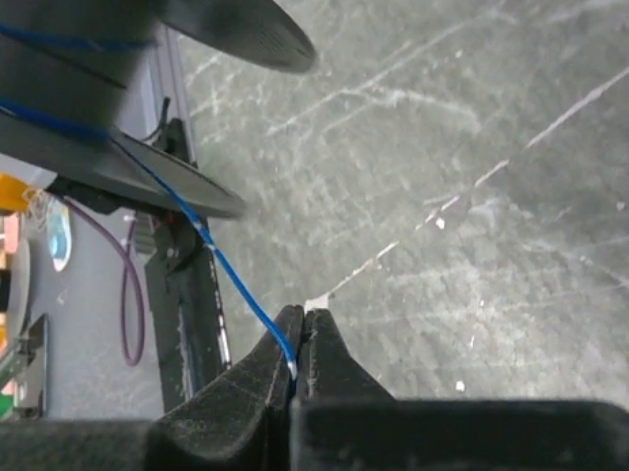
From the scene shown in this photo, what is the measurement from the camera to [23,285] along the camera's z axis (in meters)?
1.03

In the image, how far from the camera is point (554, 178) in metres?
0.36

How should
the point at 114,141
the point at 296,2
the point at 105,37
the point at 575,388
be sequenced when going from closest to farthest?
the point at 105,37, the point at 114,141, the point at 575,388, the point at 296,2

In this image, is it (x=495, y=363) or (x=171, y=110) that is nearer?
(x=495, y=363)

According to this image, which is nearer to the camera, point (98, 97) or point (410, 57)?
point (98, 97)

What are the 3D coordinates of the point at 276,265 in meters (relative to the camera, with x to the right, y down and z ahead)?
(-0.035, 0.027, 0.540)

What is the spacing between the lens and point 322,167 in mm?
523

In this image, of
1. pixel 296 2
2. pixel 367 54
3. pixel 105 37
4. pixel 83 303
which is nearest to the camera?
pixel 105 37

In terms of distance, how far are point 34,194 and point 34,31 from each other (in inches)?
37.94

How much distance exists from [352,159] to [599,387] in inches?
10.42

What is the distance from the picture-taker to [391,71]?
19.08 inches

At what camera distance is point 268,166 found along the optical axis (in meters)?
0.58

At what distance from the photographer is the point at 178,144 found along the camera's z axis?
0.72 meters

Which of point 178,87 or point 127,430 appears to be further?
point 178,87

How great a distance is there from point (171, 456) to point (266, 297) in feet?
1.66

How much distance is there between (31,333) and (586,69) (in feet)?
2.94

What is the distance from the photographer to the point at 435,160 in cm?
43.0

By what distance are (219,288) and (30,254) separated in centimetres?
61.5

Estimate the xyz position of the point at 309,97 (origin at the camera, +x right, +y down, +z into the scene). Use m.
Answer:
(-0.005, -0.131, 0.560)

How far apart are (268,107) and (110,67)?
37.5 centimetres

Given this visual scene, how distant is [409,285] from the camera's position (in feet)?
1.39

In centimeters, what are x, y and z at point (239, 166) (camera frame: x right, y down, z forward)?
(-7.8, -7.3, 62.4)

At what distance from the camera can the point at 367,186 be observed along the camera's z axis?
47.5 centimetres
